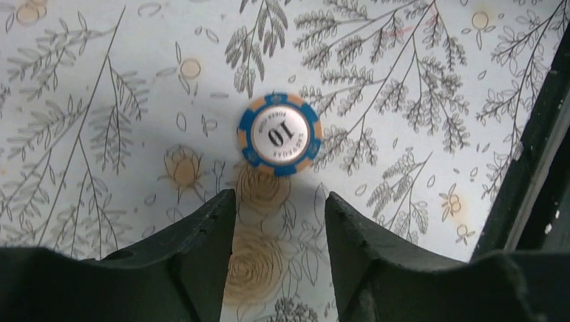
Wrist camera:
In this image, the depth of point 319,185 is roughly 15.7 centimetres.
The estimated depth of point 453,83 from the camera is 16.2 centimetres.
The z-distance from the camera to point 48,41 is 14.4 centimetres.
The z-distance from the camera to the loose chip at 279,133 is 15.4 centimetres.
Point 358,238 and point 520,218 differ in depth, and the closer of them is point 358,238.
